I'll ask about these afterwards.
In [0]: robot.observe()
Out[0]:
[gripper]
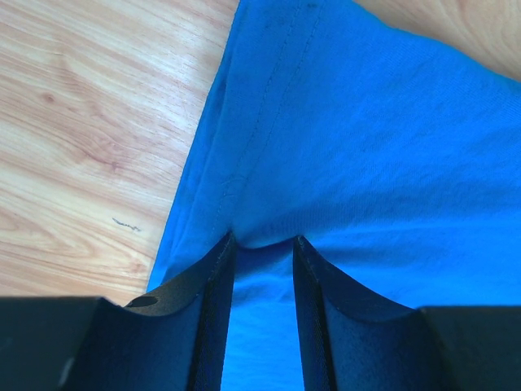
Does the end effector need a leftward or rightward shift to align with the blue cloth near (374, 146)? right
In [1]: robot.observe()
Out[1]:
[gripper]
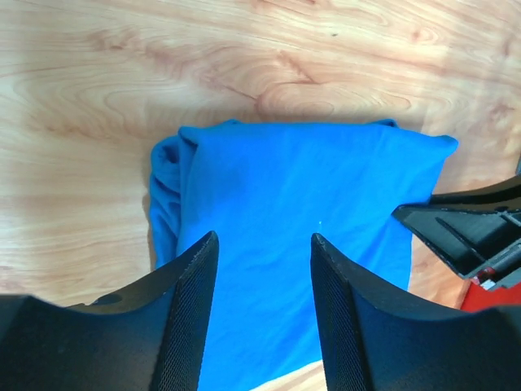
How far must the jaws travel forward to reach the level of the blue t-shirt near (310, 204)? about 5.6 cm
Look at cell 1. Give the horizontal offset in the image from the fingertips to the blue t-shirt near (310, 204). 3.1 cm to the right
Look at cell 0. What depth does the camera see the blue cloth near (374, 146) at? about 12.8 cm
